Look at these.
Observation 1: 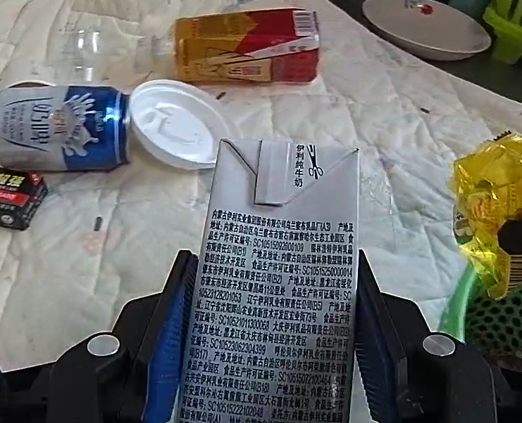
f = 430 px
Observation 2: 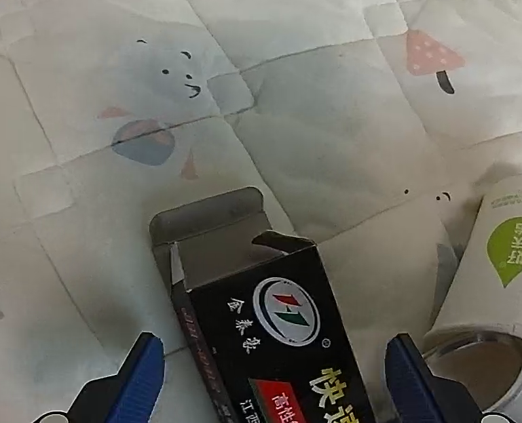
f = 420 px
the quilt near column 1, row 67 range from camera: 13.1 cm
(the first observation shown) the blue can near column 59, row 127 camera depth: 28.8 cm
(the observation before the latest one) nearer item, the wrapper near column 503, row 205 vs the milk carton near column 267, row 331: the milk carton
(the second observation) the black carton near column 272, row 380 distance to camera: 11.7 cm
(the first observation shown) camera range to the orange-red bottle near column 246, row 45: 37.7 cm
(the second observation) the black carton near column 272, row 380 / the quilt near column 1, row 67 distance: 14.8 cm
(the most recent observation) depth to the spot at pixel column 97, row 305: 12.5 cm
